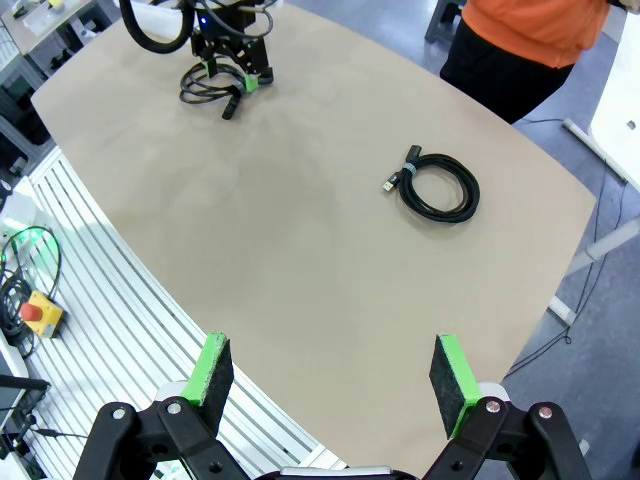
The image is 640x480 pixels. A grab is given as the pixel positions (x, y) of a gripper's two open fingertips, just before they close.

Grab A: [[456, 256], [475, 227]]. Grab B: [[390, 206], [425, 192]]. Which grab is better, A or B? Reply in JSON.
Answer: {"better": "B", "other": "misses"}

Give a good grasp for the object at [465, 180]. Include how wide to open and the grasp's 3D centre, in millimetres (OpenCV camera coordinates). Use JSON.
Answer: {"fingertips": [[395, 164], [419, 178]], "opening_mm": 44, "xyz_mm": [134, -118, 539]}

